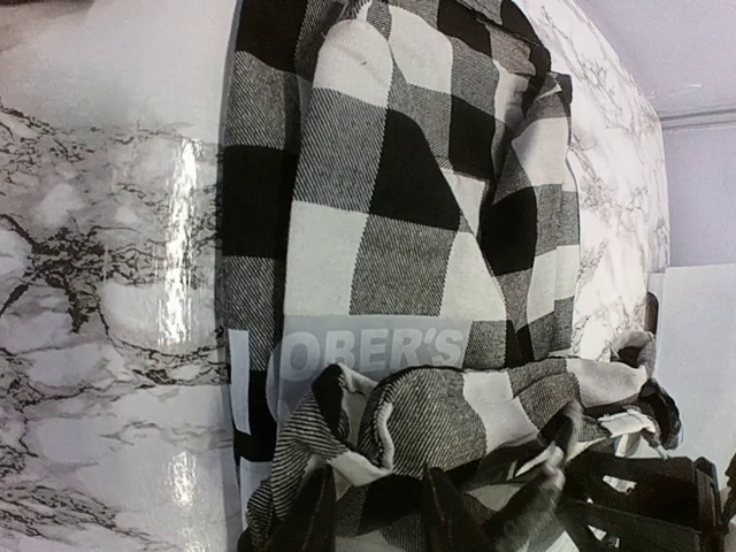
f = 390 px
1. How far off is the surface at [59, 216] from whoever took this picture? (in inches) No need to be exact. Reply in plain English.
Looking through the camera, the surface at [59, 216] is about 4 in away.
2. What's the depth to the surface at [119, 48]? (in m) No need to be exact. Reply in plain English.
The range from the camera to the surface at [119, 48] is 0.09 m.
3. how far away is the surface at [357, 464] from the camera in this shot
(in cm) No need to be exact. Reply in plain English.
Along the camera's viewing axis, the surface at [357, 464] is 10 cm out.
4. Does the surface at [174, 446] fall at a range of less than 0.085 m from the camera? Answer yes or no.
no
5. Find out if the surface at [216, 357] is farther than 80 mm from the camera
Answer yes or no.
yes
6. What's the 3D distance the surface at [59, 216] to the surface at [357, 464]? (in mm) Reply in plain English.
Straight-line distance, the surface at [59, 216] to the surface at [357, 464]: 114 mm.
